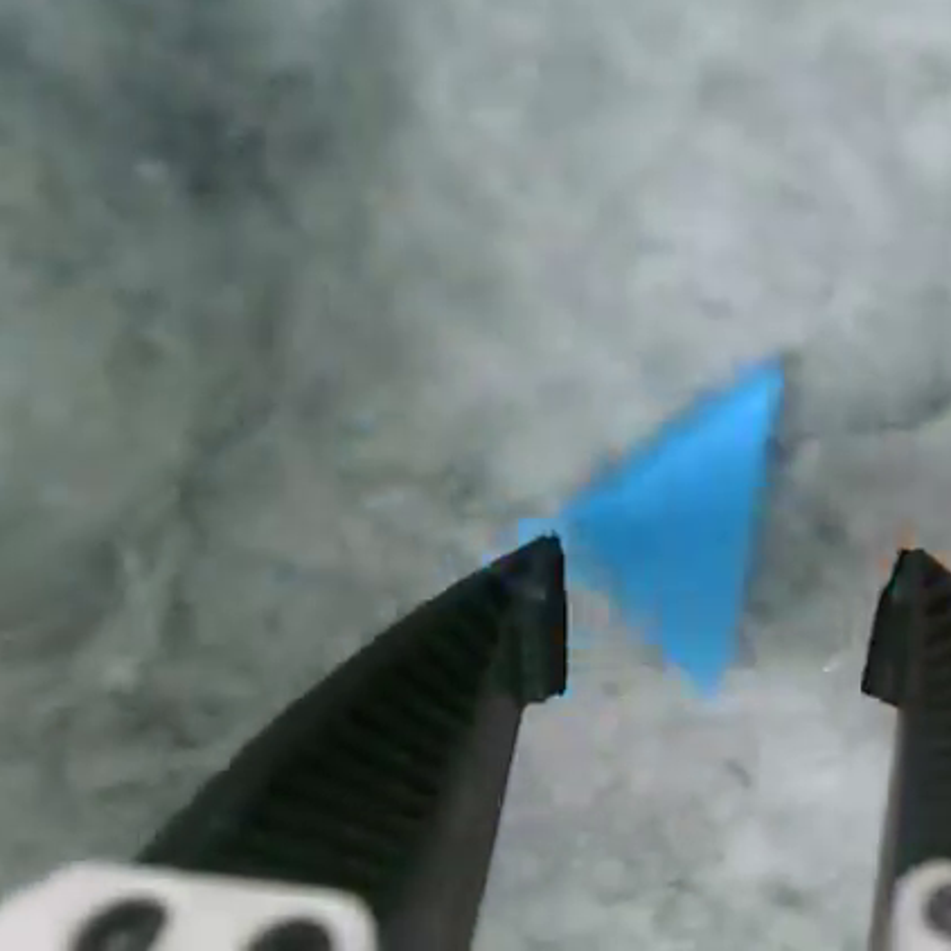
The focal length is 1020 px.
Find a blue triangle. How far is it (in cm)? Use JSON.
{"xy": [683, 523], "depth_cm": 14.1}
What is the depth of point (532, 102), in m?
0.129
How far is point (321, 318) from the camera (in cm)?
13.8
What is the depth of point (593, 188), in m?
0.132
